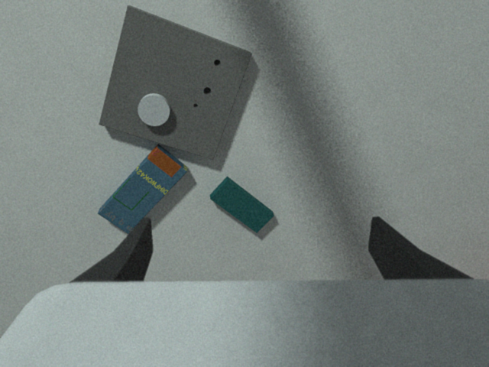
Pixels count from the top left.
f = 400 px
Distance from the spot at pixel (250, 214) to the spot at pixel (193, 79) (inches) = 6.6 inches
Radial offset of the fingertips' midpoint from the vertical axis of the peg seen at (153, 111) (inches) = 2.8 inches
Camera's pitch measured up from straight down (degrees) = 26°
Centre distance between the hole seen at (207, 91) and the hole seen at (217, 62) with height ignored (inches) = 1.1 inches
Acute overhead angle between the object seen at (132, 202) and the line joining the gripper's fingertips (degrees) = 46°
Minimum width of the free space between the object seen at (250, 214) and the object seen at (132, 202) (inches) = 1.6 inches
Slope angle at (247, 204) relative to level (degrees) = 0°
